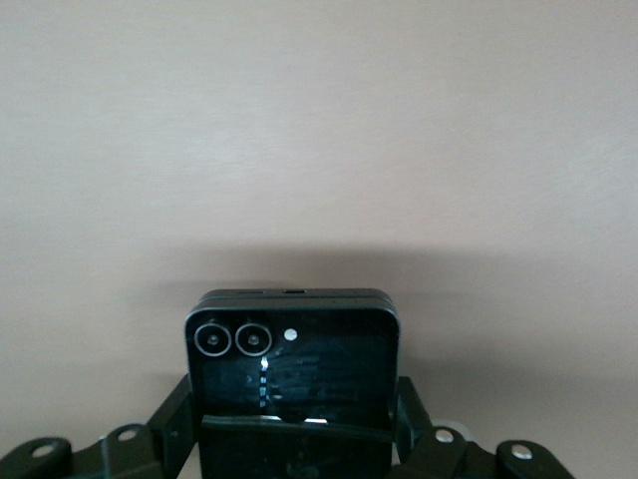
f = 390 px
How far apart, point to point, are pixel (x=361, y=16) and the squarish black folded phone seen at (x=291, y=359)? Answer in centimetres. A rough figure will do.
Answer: About 14 centimetres
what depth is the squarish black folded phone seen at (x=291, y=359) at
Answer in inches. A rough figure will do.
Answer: About 5 inches
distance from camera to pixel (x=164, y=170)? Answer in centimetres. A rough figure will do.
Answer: About 17 centimetres
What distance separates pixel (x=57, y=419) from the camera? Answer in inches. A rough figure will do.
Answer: About 7 inches
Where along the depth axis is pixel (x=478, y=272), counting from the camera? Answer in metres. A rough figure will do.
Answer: About 0.18 metres
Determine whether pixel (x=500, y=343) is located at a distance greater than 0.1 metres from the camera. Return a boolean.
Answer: True
